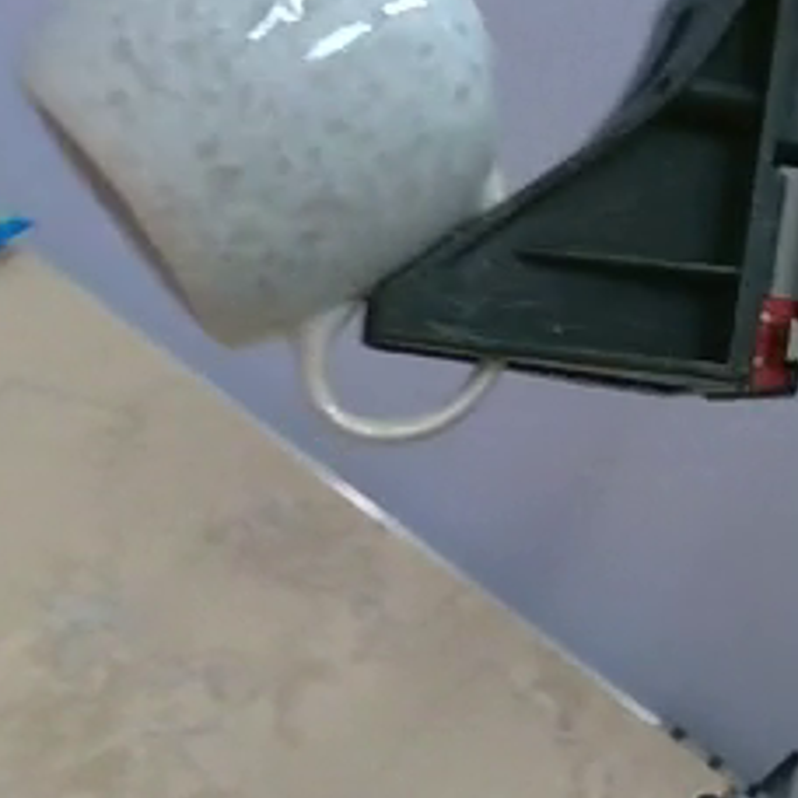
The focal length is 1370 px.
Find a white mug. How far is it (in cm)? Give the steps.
Position in the image: (260, 71)
Endpoints: (159, 267), (480, 24)
Size in pixels = √((480 − 159)² + (267 − 24)²) = 403 px
Physical size ≈ 8.2 cm
Depth = focal length × physical size ÷ size in pixels = 1370 × 8.2 ÷ 403 = 27.9 cm
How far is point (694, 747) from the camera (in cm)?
88.6
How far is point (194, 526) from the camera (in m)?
0.75
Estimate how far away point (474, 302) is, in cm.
30.0
